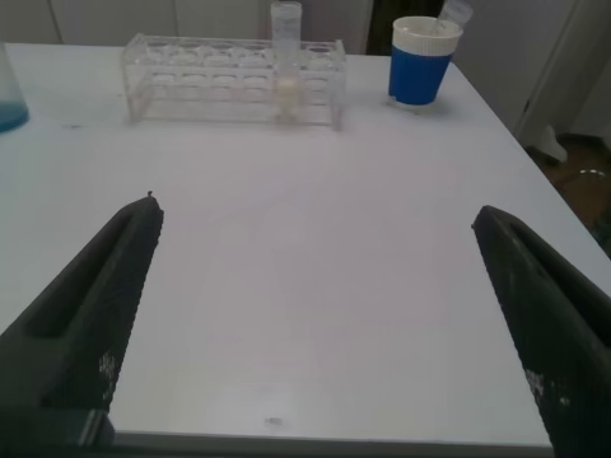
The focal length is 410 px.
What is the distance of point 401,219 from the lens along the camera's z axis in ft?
1.168

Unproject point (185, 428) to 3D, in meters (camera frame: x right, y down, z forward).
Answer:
(-0.063, 0.105, 0.212)

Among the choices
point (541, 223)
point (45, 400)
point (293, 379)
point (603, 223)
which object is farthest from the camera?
point (603, 223)

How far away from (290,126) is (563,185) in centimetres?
150.0

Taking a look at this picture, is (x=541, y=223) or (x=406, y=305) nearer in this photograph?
(x=406, y=305)

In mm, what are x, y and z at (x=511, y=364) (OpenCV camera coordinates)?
(125, 83, 256)

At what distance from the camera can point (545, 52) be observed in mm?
1424

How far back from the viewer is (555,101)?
162.1cm

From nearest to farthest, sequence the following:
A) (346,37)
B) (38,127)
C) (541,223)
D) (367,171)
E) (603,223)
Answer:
1. (541,223)
2. (367,171)
3. (38,127)
4. (603,223)
5. (346,37)

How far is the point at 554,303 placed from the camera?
0.088 metres

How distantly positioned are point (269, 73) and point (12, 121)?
11.17 inches

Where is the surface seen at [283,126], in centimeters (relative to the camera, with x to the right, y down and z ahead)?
(-2.6, -11.6, 46.7)

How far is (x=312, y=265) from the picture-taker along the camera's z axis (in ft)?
1.011

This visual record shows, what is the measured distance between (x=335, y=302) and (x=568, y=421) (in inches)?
8.00

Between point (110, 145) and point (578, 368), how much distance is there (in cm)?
43.8

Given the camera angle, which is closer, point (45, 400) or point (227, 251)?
point (45, 400)

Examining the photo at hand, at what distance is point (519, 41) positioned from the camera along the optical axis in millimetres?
1420

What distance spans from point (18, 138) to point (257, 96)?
0.855 ft

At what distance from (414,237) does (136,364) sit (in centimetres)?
22.6

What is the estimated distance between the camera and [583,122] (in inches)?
70.98

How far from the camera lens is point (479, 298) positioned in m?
0.294

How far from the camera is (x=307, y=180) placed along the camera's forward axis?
0.392 m

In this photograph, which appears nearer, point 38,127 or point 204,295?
point 204,295
